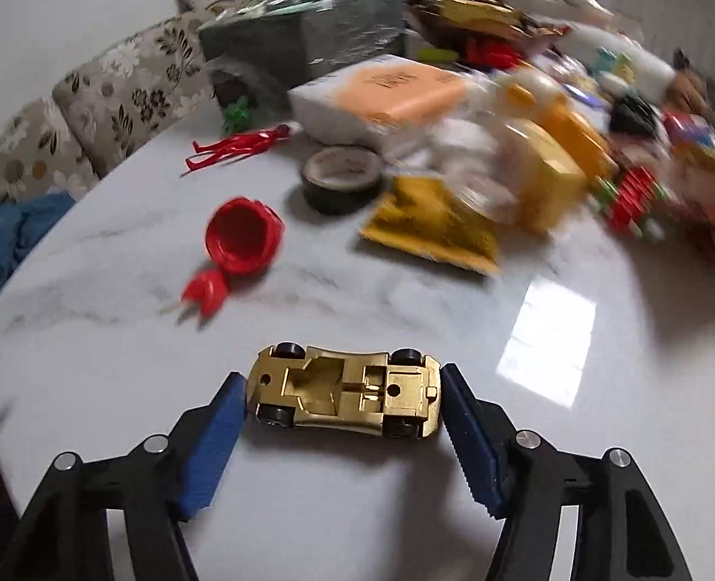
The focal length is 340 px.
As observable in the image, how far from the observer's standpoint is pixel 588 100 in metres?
0.27

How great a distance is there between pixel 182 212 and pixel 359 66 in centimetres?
17.1

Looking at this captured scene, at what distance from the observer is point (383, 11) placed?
0.28 metres

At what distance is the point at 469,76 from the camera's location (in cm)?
22.0

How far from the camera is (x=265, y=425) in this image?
0.12 meters

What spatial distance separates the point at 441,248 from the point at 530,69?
0.15 metres

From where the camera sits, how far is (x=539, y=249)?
15.9cm

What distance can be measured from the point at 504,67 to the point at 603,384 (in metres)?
0.35

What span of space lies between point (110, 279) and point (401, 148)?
0.20 metres

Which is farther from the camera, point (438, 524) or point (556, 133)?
point (556, 133)

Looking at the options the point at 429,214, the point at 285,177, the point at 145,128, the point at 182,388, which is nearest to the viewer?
the point at 182,388

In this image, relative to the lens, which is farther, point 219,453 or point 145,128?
point 145,128

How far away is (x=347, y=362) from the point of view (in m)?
0.11

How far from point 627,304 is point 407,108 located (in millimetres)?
169

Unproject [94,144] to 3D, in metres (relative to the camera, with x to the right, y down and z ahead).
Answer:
(-0.921, -0.519, 0.849)

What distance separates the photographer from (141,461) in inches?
2.37

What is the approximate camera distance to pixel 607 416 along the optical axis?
10.6cm

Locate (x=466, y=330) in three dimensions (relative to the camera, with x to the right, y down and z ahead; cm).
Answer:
(4.5, 1.6, 13.6)

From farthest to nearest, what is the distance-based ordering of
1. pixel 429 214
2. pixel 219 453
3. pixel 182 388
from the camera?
pixel 429 214
pixel 182 388
pixel 219 453

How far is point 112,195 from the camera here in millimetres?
233

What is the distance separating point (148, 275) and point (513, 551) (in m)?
0.20

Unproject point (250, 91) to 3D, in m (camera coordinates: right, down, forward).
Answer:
(-0.089, -0.171, 0.244)

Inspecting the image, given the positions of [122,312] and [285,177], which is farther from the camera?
[285,177]
